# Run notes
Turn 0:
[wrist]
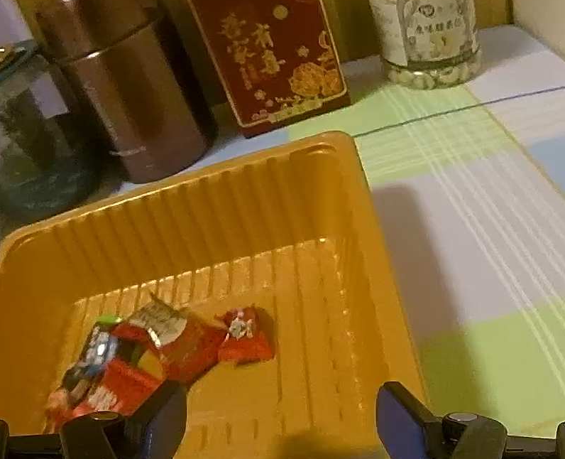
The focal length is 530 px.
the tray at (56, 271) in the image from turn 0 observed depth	38 centimeters.
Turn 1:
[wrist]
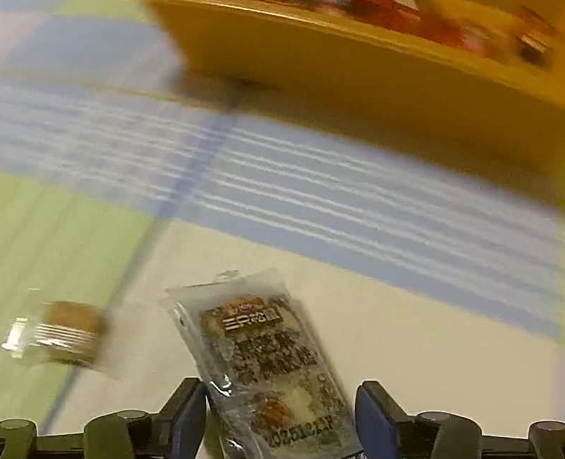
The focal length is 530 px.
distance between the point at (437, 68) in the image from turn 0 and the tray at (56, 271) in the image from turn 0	37 centimeters.
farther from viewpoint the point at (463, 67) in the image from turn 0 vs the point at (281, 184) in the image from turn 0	The point at (463, 67) in the image from turn 0.
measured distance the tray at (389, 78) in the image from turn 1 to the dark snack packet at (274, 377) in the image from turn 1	14 centimeters.
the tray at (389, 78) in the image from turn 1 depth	22 centimeters.
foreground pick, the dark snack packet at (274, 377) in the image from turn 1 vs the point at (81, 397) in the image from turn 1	The dark snack packet at (274, 377) in the image from turn 1.
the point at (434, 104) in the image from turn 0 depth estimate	45 centimeters.
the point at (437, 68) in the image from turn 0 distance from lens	46 centimeters.
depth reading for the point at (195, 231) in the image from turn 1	22 centimeters.
